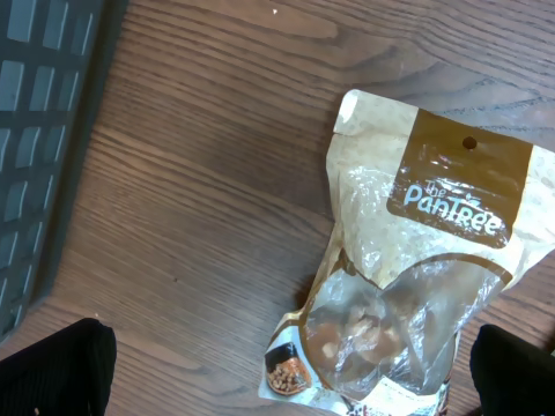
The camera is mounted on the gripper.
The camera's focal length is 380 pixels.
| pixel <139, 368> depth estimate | 13.2 inches. |
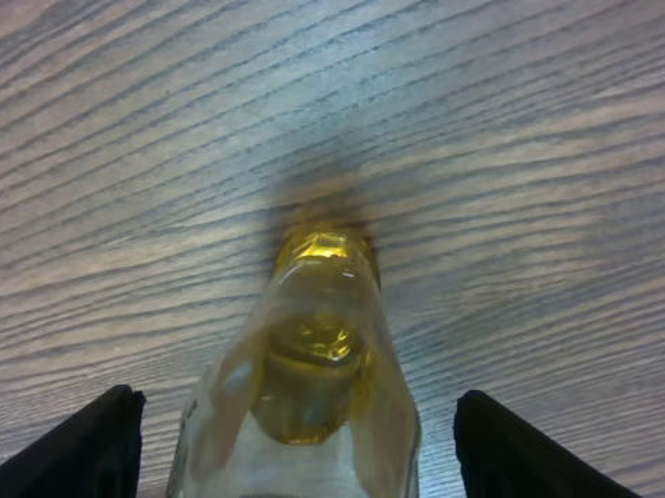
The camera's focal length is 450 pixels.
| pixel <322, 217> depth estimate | 7.6 inches. |
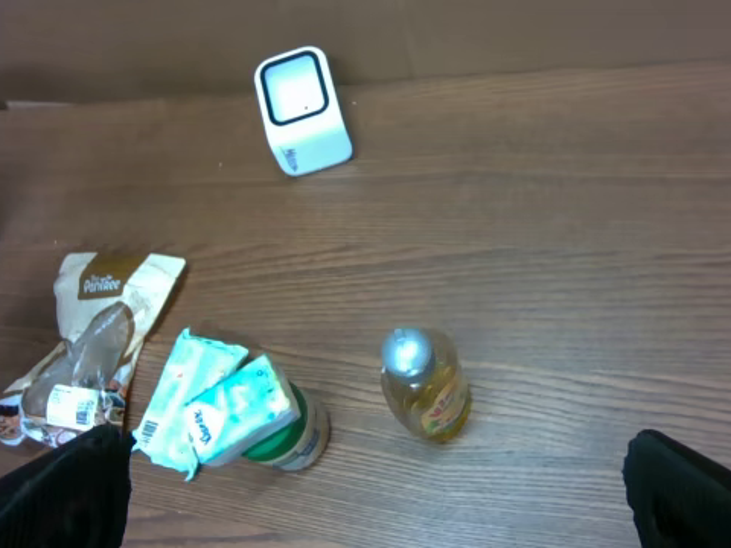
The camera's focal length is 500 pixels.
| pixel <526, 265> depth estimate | 18.7 inches. |
